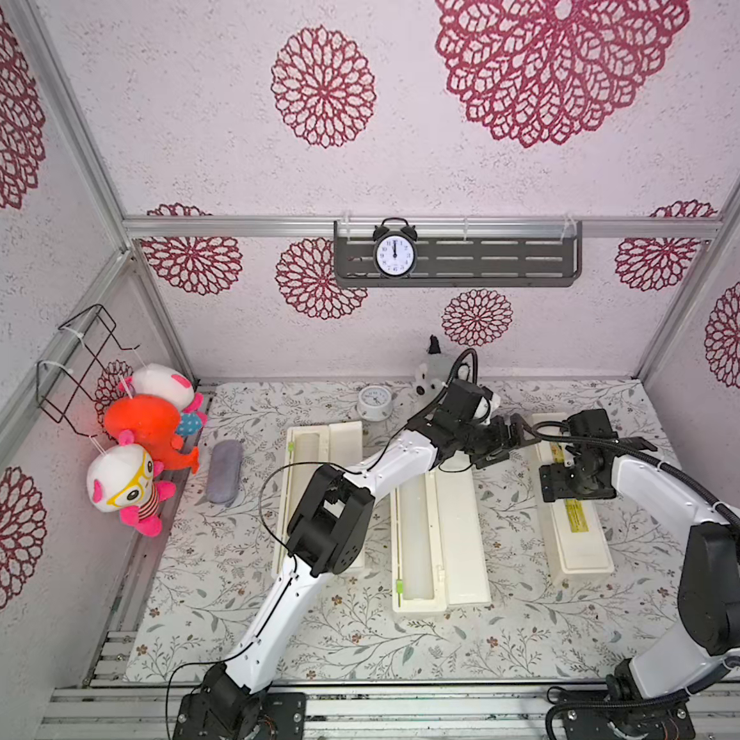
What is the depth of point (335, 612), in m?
0.868
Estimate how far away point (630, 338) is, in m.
1.195
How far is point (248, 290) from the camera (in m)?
1.079
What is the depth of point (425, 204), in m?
0.932
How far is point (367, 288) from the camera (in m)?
1.084
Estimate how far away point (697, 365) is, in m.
1.072
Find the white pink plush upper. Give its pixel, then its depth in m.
(152, 378), 0.959 m
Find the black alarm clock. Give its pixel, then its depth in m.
(395, 249), 0.915 m
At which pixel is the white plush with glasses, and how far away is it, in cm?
(120, 479), 81.3 cm
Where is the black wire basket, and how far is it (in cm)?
(69, 374), 76.5 cm
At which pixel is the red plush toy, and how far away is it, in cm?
(150, 420), 88.8 cm
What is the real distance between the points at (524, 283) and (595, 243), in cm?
19.1
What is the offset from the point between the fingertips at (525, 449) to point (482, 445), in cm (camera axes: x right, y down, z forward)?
-10.0, -1.2, -7.1
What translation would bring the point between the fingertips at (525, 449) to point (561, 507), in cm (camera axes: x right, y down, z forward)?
4.8, 10.5, -6.8
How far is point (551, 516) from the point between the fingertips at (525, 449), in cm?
14.2
